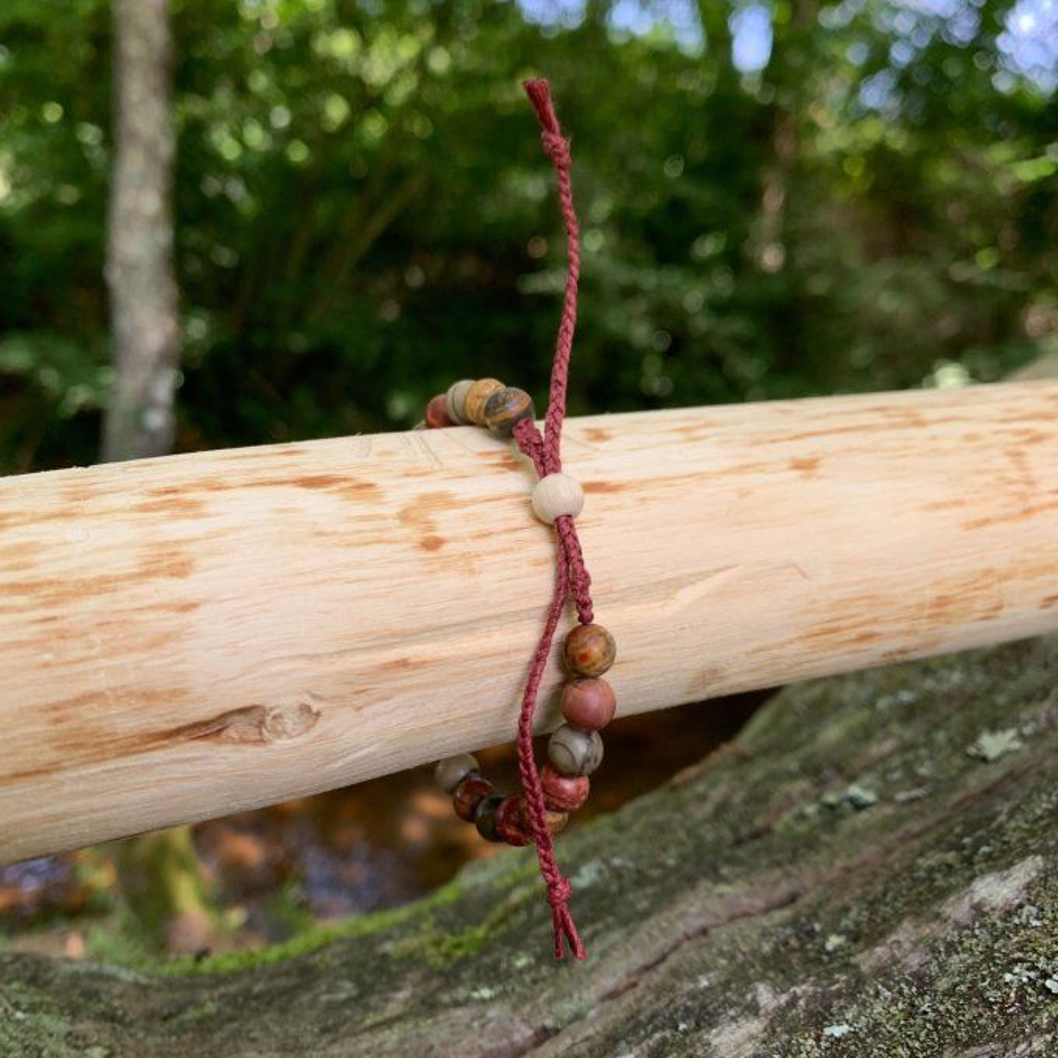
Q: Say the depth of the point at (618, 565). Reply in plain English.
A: Measured from the camera, the point at (618, 565) is 9.0 inches away.
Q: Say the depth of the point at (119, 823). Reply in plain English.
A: Measured from the camera, the point at (119, 823) is 8.2 inches away.
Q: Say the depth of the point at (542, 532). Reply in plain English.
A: Measured from the camera, the point at (542, 532) is 8.8 inches away.
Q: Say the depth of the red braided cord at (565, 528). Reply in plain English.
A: Measured from the camera, the red braided cord at (565, 528) is 8.7 inches away.
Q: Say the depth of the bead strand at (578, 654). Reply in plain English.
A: Measured from the camera, the bead strand at (578, 654) is 8.7 inches away.
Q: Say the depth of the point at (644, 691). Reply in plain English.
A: Measured from the camera, the point at (644, 691) is 9.4 inches away.
